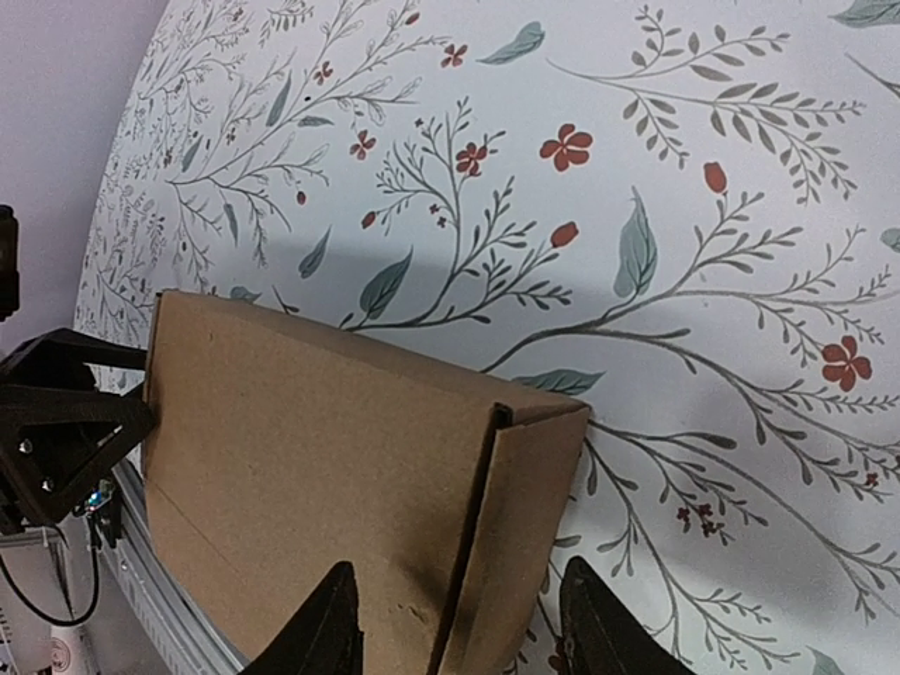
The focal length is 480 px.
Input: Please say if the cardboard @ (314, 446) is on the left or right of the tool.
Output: left
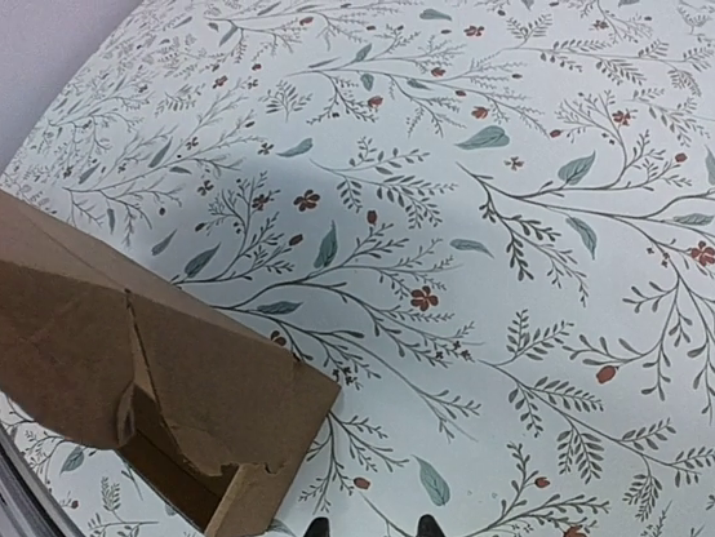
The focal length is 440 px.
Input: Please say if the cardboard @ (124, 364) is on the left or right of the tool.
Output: left
